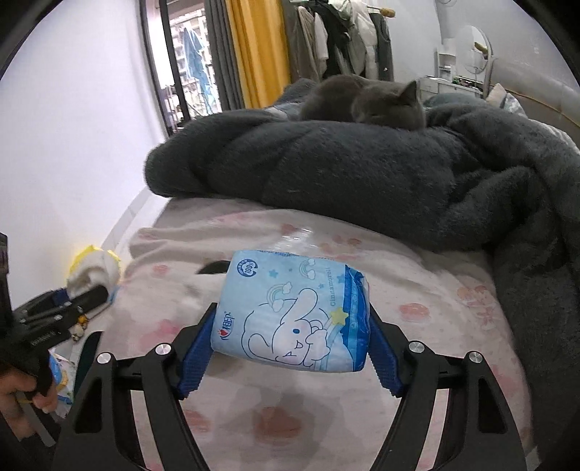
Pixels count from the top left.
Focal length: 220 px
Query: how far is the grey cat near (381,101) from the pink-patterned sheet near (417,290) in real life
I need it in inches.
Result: Around 9.5 in.
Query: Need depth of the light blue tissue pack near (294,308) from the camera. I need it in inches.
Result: Approximately 3.8 in.
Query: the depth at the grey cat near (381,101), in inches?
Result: 9.4 in, roughly.
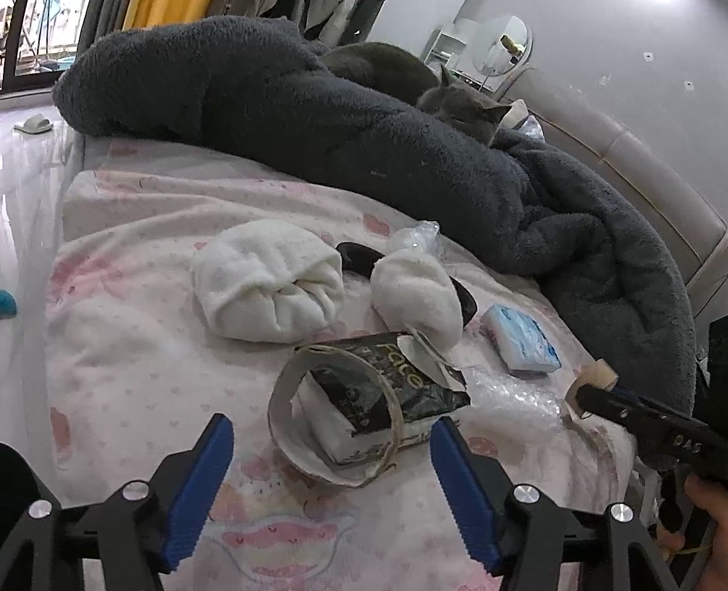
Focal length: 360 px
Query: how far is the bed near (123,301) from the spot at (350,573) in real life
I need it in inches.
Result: Around 6.3 in.
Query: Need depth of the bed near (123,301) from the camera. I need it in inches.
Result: Approximately 5.9 in.
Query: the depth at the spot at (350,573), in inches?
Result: 4.0 in, roughly.
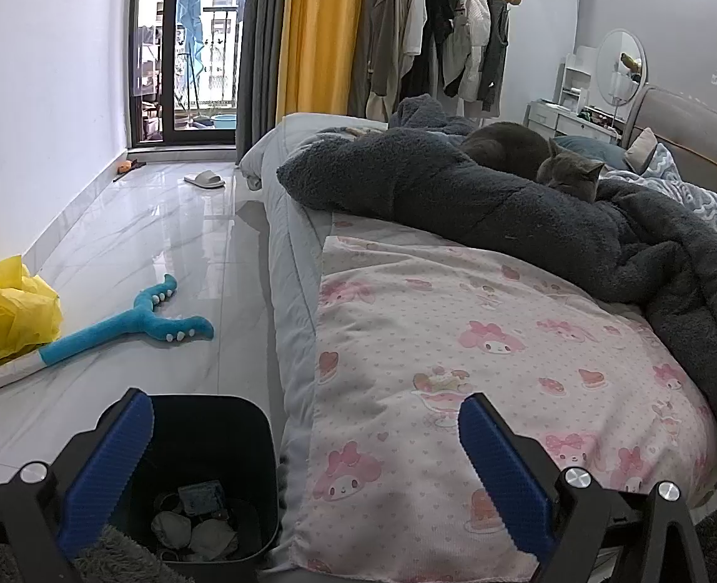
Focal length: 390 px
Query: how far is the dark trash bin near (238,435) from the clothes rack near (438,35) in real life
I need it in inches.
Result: Around 80.6 in.
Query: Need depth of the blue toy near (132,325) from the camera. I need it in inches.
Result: Approximately 33.3 in.
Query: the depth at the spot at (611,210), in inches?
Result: 20.9 in, roughly.
